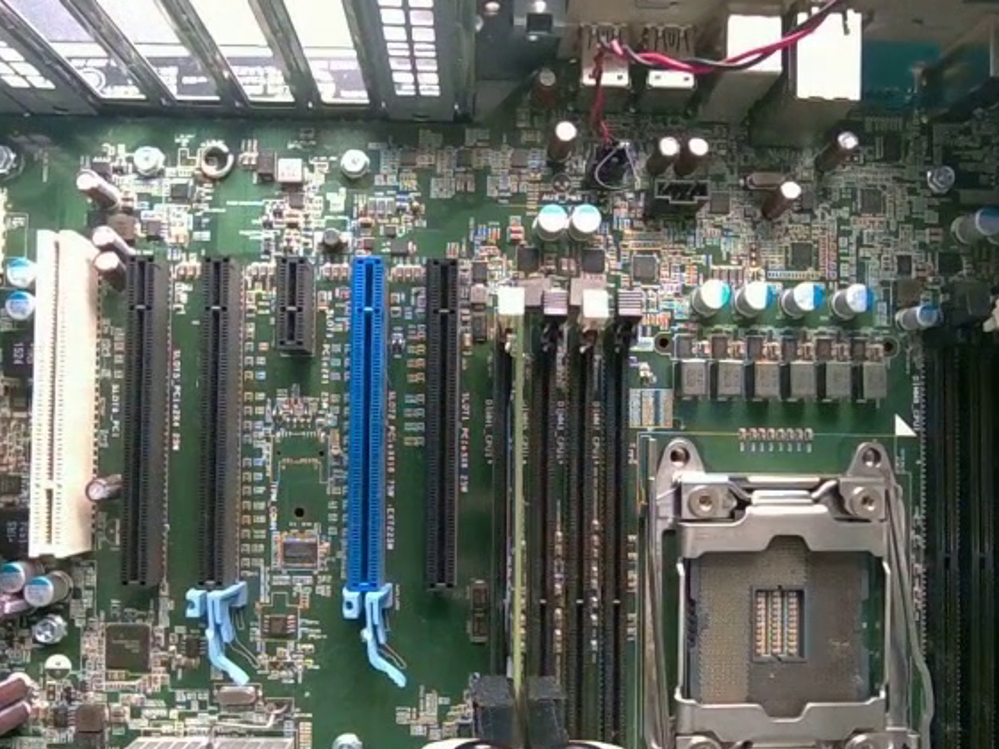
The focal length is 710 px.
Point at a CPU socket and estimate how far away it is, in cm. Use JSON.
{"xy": [780, 607], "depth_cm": 20.0}
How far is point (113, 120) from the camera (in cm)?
20.1
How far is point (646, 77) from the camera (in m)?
0.191
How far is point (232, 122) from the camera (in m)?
0.202
